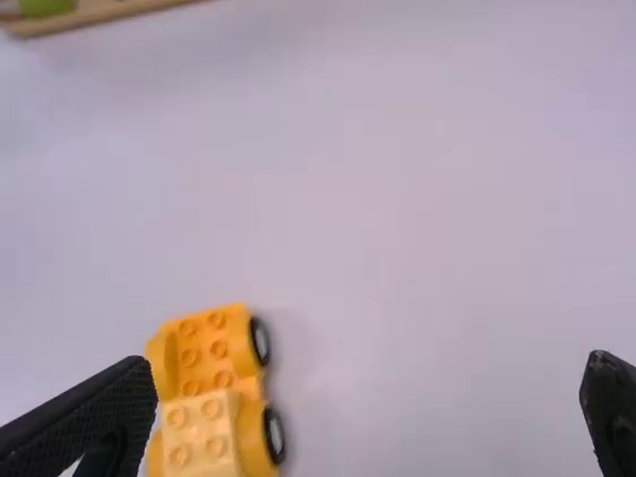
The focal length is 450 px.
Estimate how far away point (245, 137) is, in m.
0.324
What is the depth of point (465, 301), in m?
0.255
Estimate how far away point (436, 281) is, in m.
0.262
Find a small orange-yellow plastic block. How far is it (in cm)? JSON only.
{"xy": [199, 431], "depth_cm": 19.7}
